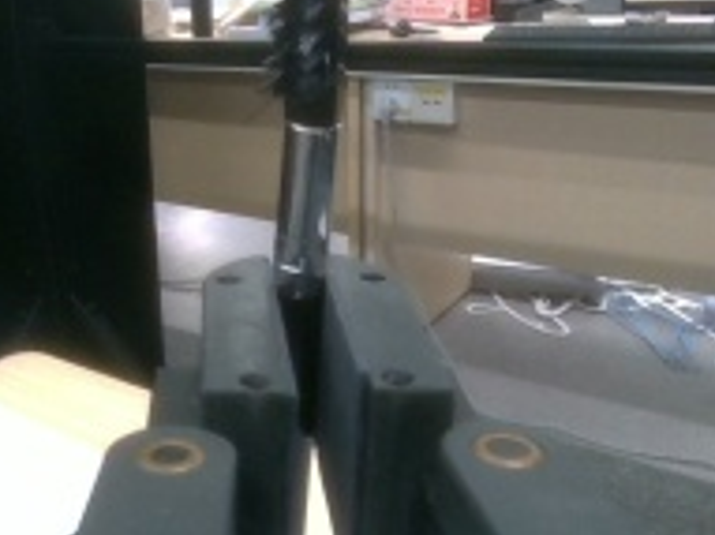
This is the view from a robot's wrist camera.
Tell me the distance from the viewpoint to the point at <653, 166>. 1.45m
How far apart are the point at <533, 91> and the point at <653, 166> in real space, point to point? 0.23m
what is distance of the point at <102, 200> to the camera 1.36m
